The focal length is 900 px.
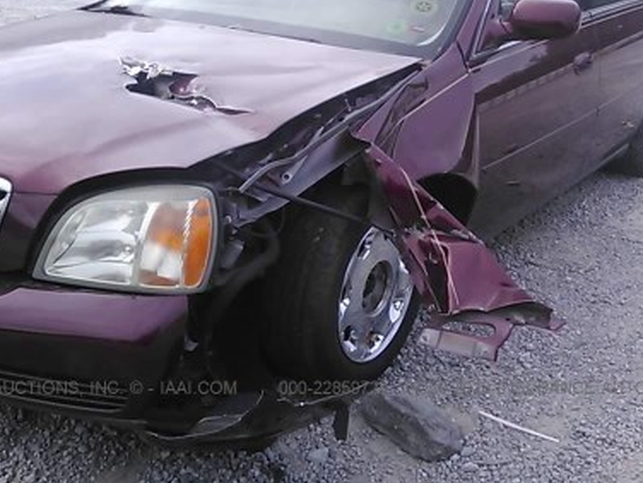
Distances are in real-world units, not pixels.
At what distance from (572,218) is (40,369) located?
347 centimetres

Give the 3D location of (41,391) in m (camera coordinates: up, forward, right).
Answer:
(-0.39, 2.35, -0.73)

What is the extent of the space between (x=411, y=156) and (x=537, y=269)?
1587 millimetres

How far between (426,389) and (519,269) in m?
1.21

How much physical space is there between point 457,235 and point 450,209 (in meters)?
0.58

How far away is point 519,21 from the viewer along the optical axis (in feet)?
11.2

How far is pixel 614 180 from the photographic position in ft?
18.6

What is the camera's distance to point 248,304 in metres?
2.56

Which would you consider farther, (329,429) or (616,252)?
(616,252)

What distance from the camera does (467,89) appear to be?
328 centimetres

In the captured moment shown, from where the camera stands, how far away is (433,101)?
3095 mm

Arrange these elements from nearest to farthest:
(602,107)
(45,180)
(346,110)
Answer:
(45,180)
(346,110)
(602,107)

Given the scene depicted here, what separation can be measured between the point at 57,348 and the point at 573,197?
3.81 meters

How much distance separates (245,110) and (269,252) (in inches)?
16.6

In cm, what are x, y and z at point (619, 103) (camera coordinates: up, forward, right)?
(73, 482, 157)

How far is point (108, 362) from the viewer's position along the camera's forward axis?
2235 millimetres

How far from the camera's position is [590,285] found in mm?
4192

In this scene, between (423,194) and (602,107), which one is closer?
(423,194)

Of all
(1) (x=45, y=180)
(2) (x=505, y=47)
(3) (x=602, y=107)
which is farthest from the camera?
(3) (x=602, y=107)

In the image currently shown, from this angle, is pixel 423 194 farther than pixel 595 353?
No

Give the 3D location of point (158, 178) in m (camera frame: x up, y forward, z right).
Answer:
(0.16, 2.30, -0.42)

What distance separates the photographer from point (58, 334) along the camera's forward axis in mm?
2224

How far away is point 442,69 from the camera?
317 centimetres
